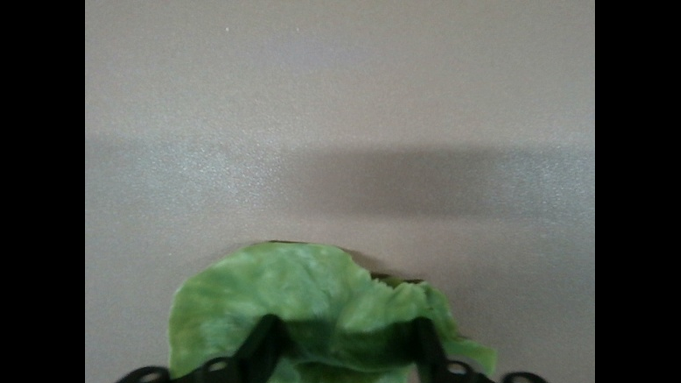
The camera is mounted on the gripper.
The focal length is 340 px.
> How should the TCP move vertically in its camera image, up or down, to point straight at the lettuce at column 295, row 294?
up
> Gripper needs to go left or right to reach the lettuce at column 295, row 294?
left
